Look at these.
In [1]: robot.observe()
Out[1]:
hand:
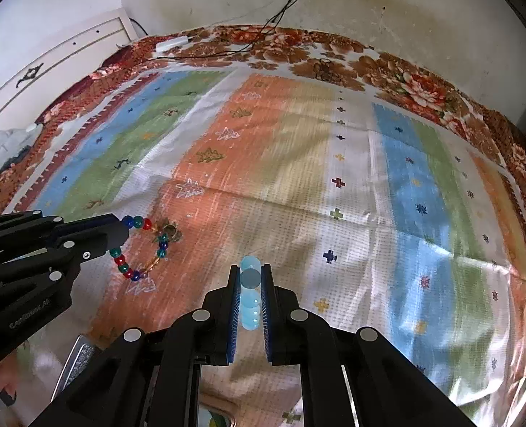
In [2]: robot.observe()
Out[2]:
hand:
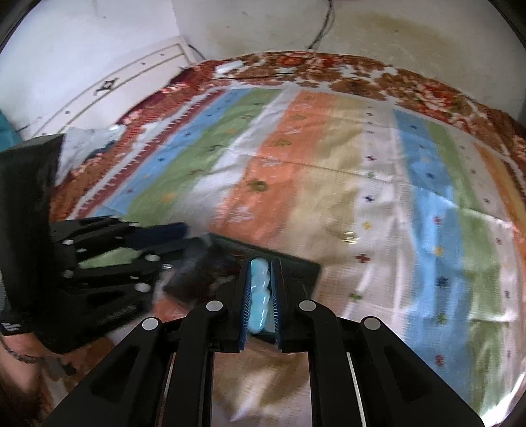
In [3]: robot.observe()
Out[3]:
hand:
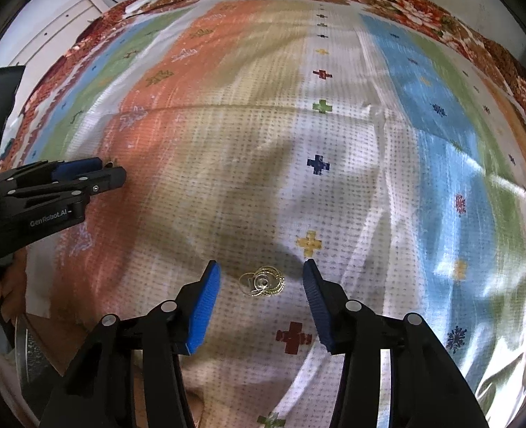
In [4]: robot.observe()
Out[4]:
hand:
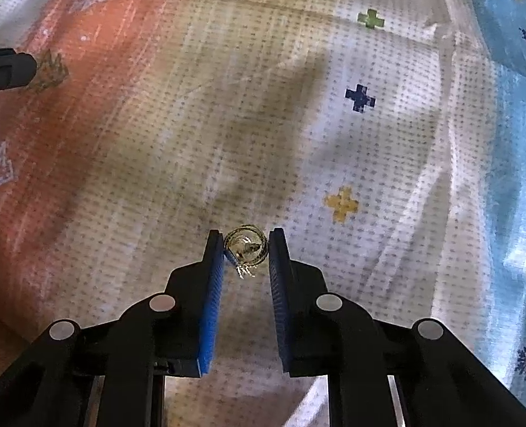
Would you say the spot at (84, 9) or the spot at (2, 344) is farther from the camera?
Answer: The spot at (84, 9).
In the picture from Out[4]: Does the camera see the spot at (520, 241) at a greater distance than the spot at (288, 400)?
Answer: Yep.
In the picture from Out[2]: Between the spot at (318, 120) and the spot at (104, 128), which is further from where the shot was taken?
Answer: The spot at (104, 128).
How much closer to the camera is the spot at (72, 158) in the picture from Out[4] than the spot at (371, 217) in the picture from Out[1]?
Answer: 11.7cm.
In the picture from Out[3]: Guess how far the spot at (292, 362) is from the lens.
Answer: 9.9cm.
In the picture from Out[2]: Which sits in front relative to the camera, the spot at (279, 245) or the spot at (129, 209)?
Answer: The spot at (279, 245).
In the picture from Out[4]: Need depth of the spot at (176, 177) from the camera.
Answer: 14.8cm.
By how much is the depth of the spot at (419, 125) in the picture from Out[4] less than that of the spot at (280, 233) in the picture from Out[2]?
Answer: 14.1cm.
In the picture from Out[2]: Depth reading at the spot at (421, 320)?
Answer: 17.8cm.
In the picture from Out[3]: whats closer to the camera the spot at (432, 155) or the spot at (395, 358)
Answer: The spot at (395, 358).
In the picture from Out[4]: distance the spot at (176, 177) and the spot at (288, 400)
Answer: 11.1cm.
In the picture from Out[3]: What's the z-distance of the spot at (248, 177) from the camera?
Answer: 14.6cm.
